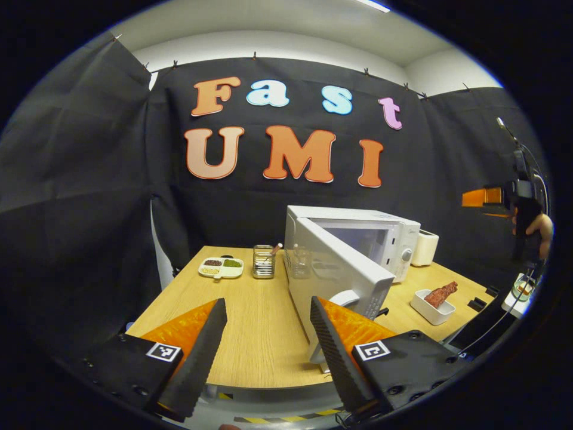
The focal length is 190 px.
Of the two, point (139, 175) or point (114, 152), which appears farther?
point (139, 175)

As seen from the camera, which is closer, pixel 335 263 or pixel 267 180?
pixel 335 263

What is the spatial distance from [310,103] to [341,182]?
1.783ft

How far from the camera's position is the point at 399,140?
1014mm

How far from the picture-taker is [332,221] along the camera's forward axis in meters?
0.514

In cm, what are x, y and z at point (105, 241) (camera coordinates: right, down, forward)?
(-75.6, 12.5, 52.8)

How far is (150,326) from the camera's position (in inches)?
10.51

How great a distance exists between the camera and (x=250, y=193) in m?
0.934

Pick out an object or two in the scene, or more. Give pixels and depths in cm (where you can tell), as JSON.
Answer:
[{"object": "glass jar", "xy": [263, 261]}, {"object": "wooden table", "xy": [253, 334], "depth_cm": 33.4}, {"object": "divided dish", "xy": [221, 267], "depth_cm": 64.1}, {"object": "white microwave", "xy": [390, 236], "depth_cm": 53.5}]

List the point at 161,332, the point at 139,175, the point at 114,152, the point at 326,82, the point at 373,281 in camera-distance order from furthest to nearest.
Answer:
the point at 326,82, the point at 139,175, the point at 114,152, the point at 373,281, the point at 161,332

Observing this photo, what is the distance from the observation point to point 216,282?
546mm

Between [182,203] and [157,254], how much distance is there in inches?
14.99

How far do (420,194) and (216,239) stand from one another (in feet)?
4.418

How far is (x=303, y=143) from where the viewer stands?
0.926 metres

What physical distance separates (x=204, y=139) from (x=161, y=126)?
1.082ft

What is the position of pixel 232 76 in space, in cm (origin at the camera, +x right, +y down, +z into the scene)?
(-28.5, -94.6, 81.6)

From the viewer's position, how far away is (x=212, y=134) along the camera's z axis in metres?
0.856

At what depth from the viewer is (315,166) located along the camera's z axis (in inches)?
37.36
